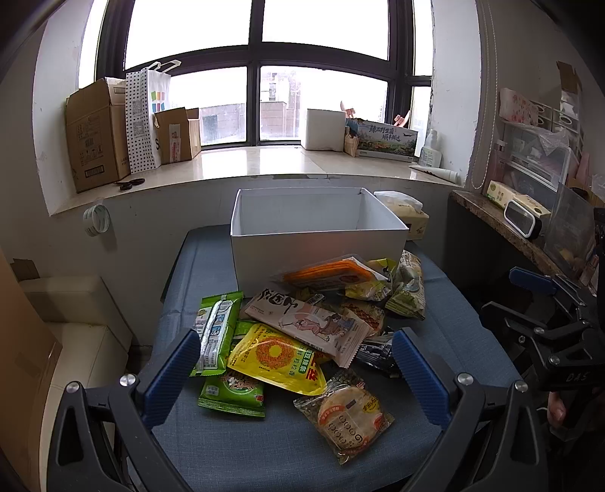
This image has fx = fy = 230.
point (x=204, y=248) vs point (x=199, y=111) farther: Point (x=199, y=111)
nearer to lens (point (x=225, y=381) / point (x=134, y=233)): Point (x=225, y=381)
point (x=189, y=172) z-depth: 59.0 cm
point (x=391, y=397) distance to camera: 24.5 cm
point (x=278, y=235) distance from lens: 33.3 cm
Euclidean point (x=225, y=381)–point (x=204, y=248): 33.6 cm
